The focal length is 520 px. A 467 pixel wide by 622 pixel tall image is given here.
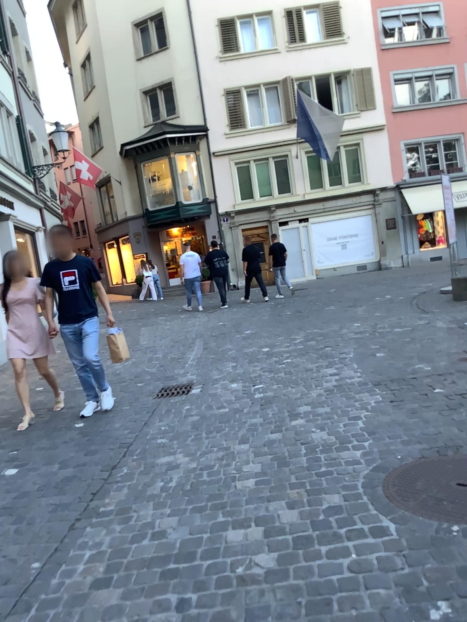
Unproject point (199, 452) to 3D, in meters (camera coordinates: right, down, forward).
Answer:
(-0.22, 0.99, 3.48)

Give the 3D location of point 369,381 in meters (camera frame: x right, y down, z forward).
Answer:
(1.16, 0.65, 4.38)

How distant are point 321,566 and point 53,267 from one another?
357 cm

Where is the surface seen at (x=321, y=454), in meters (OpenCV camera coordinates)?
(0.53, 0.89, 3.06)

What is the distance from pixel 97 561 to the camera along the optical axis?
2.33 meters

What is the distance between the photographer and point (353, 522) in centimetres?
228

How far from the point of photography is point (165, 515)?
8.73ft

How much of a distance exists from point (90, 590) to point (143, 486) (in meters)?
0.96

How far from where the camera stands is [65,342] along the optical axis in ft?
15.8

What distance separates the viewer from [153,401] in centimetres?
499

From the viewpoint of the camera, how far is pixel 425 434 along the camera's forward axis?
3.12 m

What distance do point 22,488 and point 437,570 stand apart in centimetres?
251

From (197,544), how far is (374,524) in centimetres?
79

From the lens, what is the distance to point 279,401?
4.32m

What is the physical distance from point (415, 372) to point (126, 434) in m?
2.48

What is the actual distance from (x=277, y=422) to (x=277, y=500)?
1197 millimetres

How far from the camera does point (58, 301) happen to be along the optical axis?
4672mm

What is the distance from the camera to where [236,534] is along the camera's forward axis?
92.7 inches
